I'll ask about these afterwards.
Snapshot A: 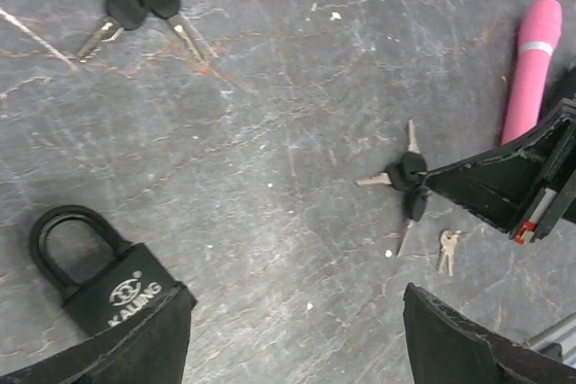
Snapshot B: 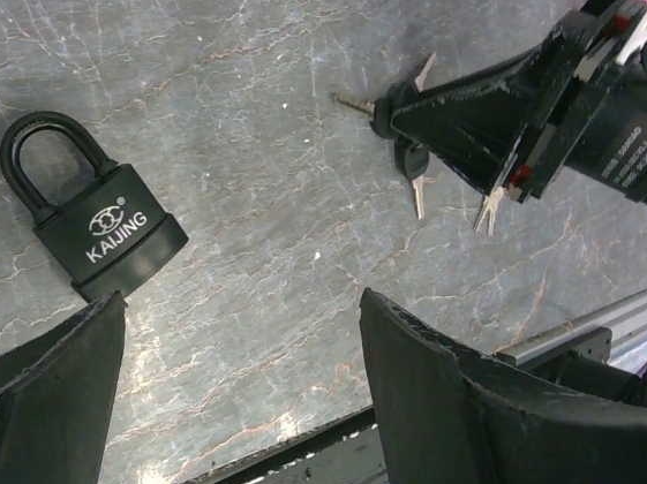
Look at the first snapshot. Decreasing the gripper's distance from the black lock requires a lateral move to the left.
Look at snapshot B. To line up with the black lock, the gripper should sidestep left.
